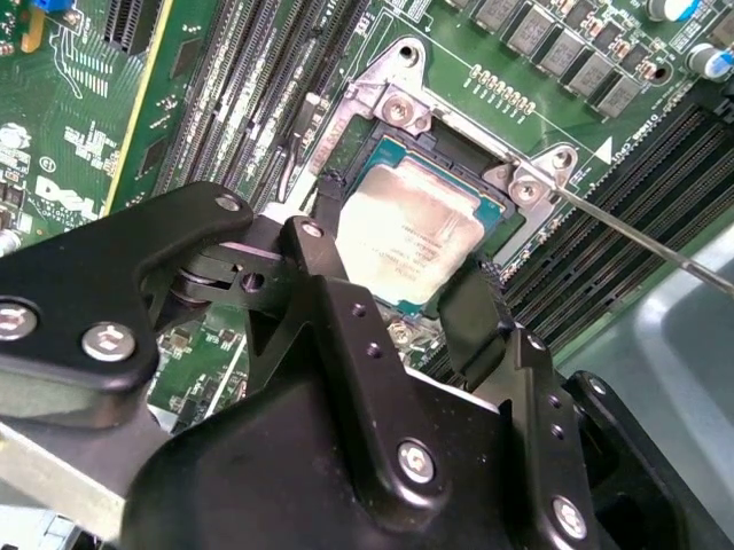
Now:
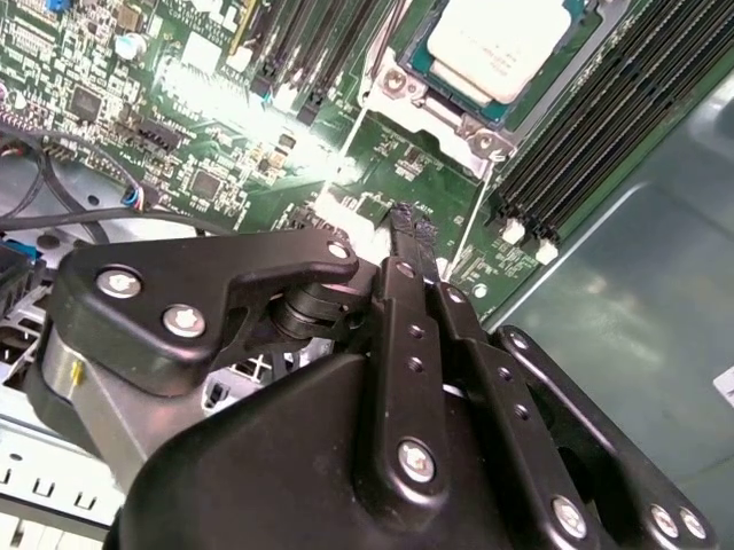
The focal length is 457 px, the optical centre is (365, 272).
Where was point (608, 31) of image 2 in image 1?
[534, 229]
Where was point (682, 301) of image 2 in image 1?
out of view
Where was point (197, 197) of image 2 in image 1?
hidden
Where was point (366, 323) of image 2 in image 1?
on the gripper
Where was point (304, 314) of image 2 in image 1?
moved
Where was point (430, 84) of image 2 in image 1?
hidden
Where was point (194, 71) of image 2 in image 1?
hidden
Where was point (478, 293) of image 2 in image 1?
hidden
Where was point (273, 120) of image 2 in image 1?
hidden
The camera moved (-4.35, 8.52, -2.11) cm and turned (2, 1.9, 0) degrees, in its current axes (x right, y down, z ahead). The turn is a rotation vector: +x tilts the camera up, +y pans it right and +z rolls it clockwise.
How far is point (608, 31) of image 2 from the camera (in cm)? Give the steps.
Same point in image 1: (534, 229)
Lens distortion: small
Corrected for the turn = (534, 229) rotated by (-2, -1.9, 0) degrees = (517, 245)
Disparity in y = 245 − 31 = 214 px
Pixels from centre = 245 − 272 = -27 px
Depth = (focal length × move down − pixels from centre × move ahead) / disparity = (457 × 8.52 − (-27) × (-2.11)) / 214 = (3893.64 − 56.97) / 214 = 3836.67 / 214 = 17.9 cm
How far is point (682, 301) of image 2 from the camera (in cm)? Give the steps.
Same point in image 1: out of view, so can't triangulate
Depth ≈ 15.7 cm
